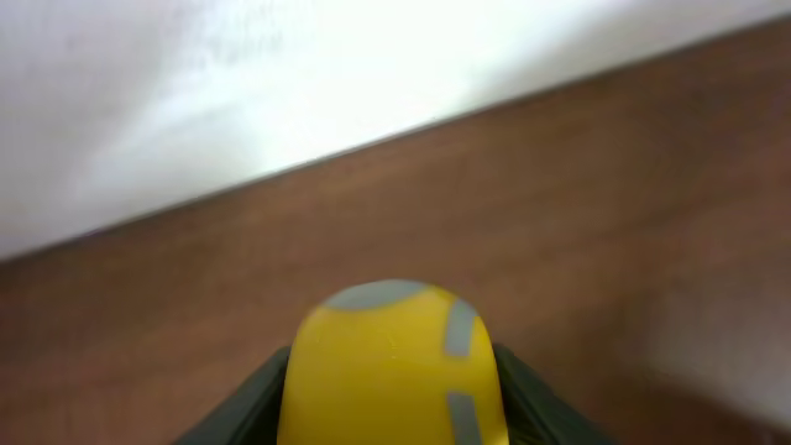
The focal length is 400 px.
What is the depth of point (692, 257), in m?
0.25
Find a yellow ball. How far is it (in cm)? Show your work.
Pixel: (391, 372)
Edge pixels: (289, 362), (494, 362)
Apparent size = 494 − 289 = 205 px
Physical size ≈ 4.1 cm
Depth = focal length × physical size / apparent size = 400 × 4.1 / 205 = 8.0 cm
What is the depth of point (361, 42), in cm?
20.3
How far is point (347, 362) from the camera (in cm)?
7.5
